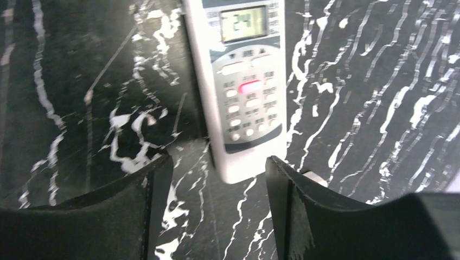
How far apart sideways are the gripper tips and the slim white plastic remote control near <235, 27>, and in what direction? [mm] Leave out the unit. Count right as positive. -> +11
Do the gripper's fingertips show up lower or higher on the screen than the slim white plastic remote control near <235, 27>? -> lower
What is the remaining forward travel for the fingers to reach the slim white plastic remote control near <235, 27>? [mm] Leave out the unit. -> 38
